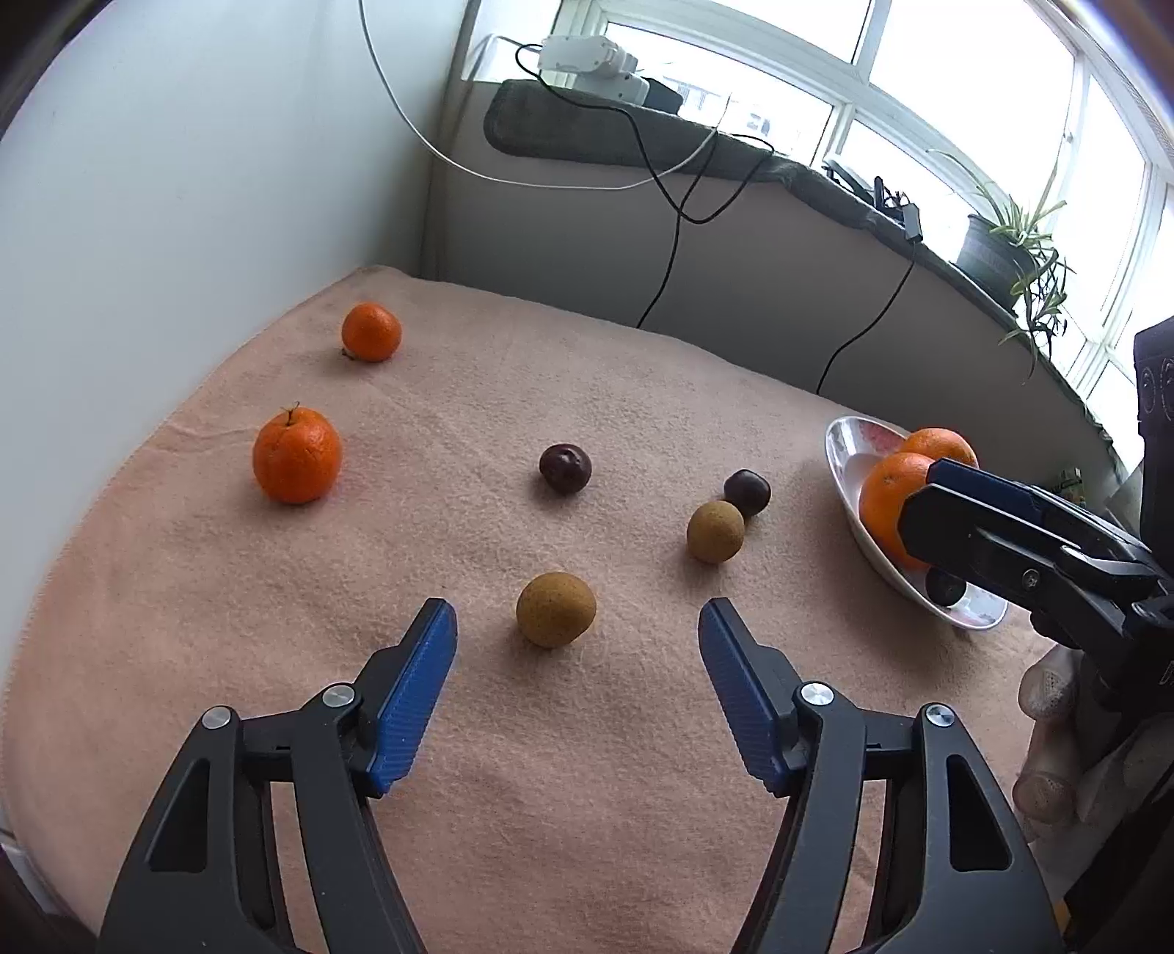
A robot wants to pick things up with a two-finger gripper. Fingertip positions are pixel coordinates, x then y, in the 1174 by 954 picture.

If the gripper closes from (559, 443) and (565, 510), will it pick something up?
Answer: Yes

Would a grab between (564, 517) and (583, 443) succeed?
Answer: Yes

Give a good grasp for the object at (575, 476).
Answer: [[513, 471], [611, 476]]

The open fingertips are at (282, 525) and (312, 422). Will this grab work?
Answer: Yes

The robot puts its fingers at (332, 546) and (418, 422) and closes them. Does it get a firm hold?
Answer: No

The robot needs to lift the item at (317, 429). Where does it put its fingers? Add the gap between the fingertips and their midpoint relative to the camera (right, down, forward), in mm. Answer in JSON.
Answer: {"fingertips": [[223, 500], [380, 448]], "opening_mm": 76, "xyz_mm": [-116, -7, 164]}

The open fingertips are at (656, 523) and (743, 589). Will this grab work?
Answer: No

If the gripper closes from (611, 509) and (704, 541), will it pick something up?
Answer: No

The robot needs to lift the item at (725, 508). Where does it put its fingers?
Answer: [[668, 510], [752, 571]]

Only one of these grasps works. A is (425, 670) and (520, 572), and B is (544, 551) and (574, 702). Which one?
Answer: B

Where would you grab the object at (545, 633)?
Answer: [[541, 570], [563, 678]]

